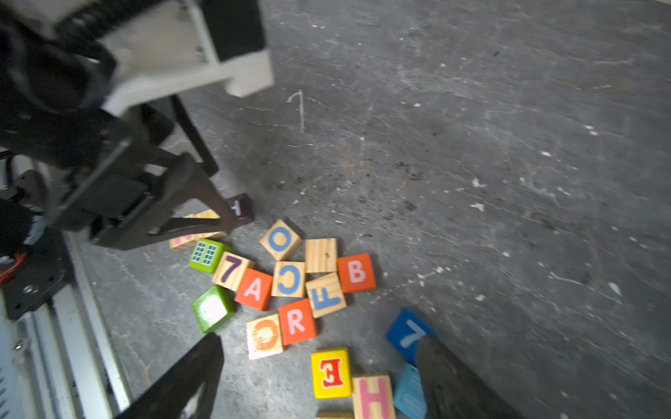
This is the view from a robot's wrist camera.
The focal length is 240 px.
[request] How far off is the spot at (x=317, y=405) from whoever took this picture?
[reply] approx. 19.2 centimetres
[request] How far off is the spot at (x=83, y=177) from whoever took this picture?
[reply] approx. 11.8 centimetres
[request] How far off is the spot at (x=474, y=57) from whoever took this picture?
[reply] approx. 29.6 centimetres
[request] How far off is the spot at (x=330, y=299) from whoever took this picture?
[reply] approx. 20.6 centimetres
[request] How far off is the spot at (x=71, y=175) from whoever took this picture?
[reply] approx. 12.3 centimetres
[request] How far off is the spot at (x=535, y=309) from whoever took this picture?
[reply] approx. 19.3 centimetres
